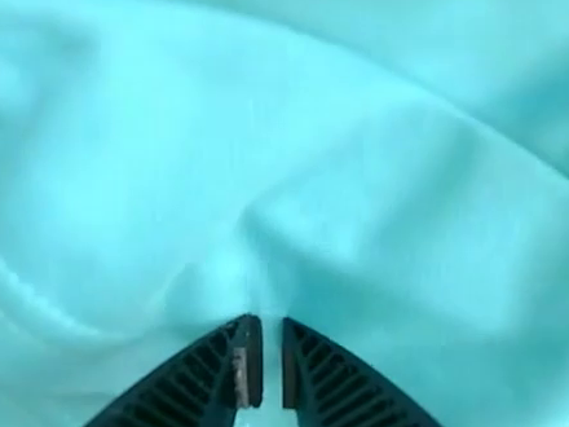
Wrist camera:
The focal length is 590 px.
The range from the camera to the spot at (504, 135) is 0.12 metres.
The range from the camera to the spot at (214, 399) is 0.10 metres.
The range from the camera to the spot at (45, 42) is 0.11 metres.
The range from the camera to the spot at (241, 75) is 0.12 metres.
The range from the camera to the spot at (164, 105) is 0.12 metres.
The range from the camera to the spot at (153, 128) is 0.12 metres.
